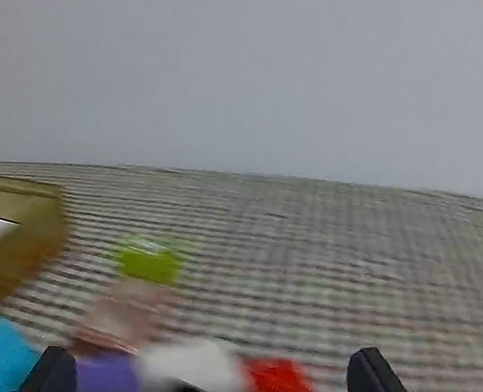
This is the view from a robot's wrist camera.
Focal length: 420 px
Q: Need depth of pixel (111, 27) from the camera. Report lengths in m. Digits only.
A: 0.494
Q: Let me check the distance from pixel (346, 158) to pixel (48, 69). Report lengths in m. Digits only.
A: 0.420
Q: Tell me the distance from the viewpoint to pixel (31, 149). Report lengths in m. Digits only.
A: 0.578
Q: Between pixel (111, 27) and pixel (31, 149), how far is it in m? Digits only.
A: 0.224
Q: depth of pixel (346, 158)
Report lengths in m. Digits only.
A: 0.536
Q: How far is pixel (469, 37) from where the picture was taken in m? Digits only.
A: 0.449
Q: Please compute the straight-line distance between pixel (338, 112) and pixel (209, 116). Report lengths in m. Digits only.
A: 0.162
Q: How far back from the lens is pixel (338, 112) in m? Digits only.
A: 0.512
